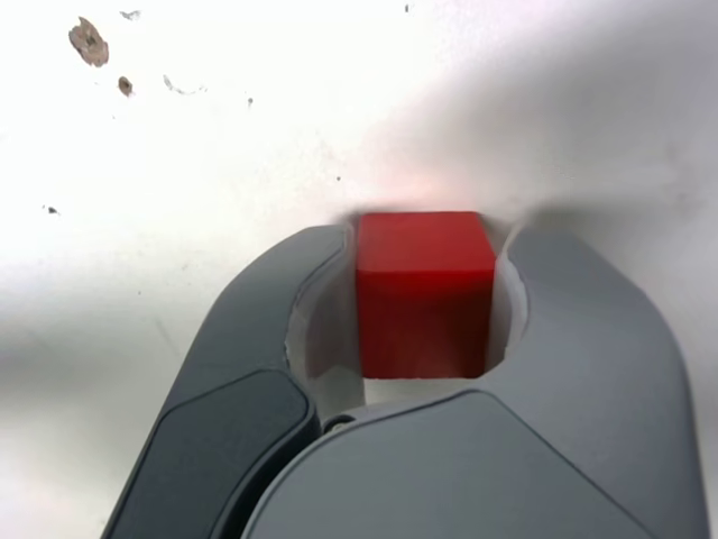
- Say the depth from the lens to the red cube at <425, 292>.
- 0.118 m
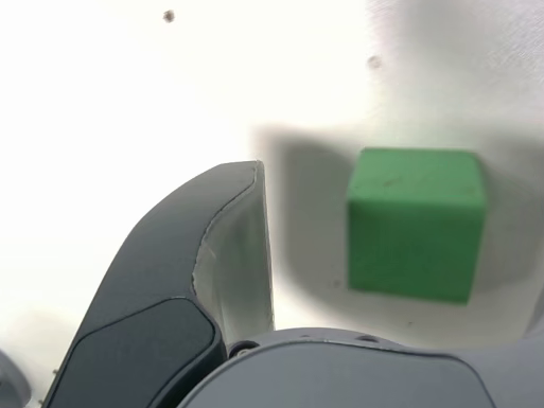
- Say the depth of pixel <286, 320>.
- 0.222 m
